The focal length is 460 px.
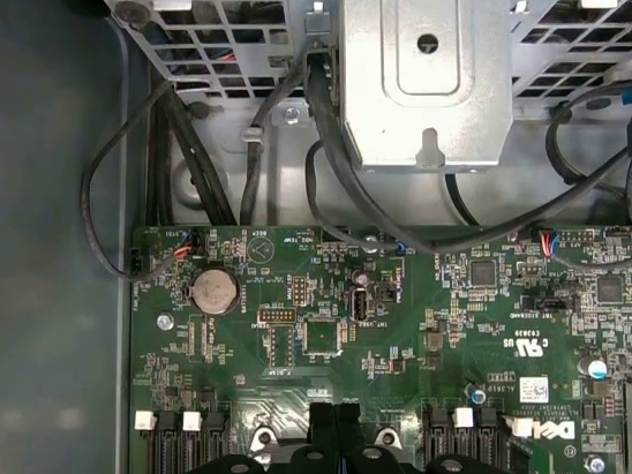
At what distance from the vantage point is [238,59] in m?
0.182

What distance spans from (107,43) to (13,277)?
4.42 inches

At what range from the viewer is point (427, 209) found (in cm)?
22.6

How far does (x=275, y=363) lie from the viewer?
207 mm

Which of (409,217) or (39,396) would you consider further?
(409,217)

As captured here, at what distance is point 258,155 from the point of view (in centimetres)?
22.9

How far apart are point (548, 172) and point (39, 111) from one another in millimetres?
220

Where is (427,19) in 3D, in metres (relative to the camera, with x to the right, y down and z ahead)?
(0.032, -0.063, 0.134)

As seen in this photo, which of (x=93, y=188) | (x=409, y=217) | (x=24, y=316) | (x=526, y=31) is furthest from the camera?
(x=409, y=217)

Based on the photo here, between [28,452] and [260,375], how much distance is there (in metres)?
0.094

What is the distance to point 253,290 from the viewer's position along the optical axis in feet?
0.689

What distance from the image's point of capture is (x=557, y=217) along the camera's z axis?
222 mm

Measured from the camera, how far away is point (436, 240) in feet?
0.657

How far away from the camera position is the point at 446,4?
134mm

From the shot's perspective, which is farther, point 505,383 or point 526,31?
point 505,383

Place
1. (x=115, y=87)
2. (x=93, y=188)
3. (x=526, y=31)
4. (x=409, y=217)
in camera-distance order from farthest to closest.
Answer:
(x=409, y=217) → (x=115, y=87) → (x=93, y=188) → (x=526, y=31)

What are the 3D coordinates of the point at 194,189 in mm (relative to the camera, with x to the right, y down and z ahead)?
(-61, -24, 230)

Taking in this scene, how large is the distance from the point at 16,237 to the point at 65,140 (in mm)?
44

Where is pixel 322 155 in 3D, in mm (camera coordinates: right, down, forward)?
(3, -41, 229)

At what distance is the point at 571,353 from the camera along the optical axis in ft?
0.680

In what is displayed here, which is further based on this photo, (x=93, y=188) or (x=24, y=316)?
(x=93, y=188)

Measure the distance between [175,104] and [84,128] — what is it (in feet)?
0.174

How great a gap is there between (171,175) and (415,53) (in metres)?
0.142
